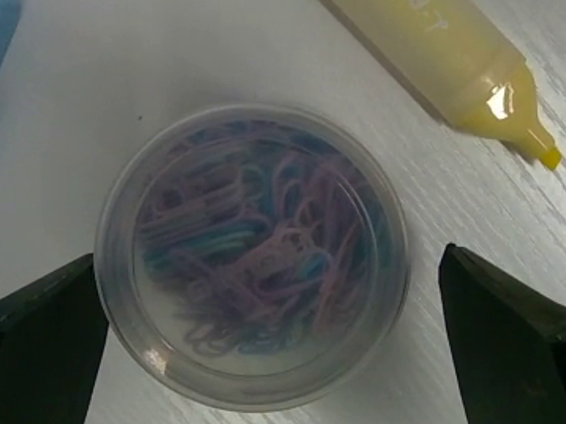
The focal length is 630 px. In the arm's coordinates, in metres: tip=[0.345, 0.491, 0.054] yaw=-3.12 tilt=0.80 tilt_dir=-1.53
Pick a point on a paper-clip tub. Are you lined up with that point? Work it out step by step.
Paper-clip tub: pixel (252, 252)
Going straight down, the gripper lands at: (275, 262)
Gap right in the picture ≈ -0.004 m
Gap up in the picture ≈ 0.007 m
Picture right, in the arm's axes = (cos(yaw), sin(yaw)) = (cos(-3.12), sin(-3.12)) = (-1.000, -0.022)
Picture up, in the arm's axes = (-sin(yaw), cos(yaw)) = (0.022, -1.000)
Move = gap right × picture right + gap up × picture up = -0.004 × (-1.000, -0.022) + 0.007 × (0.022, -1.000) = (0.004, -0.007) m
New position = tip + move = (0.345, 0.491) + (0.004, -0.007) = (0.349, 0.484) m
Length of the move = √(0.004² + (-0.007)²) = 0.008 m
Lined up (within 0.02 m)? 0.008 < 0.02, so yes
